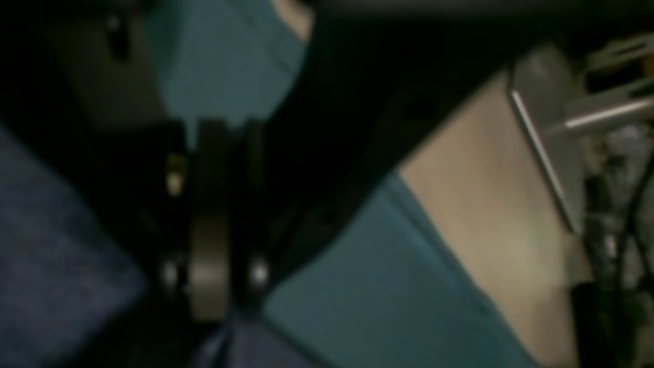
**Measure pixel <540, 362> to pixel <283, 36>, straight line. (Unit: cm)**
approx. 40.9 cm

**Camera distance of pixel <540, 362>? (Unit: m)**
approx. 0.503 m

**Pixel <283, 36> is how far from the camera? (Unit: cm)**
approx. 27.0 cm

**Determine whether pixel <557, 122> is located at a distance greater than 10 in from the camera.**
yes

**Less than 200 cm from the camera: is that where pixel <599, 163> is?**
yes

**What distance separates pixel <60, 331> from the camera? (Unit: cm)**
approx. 12.0 cm

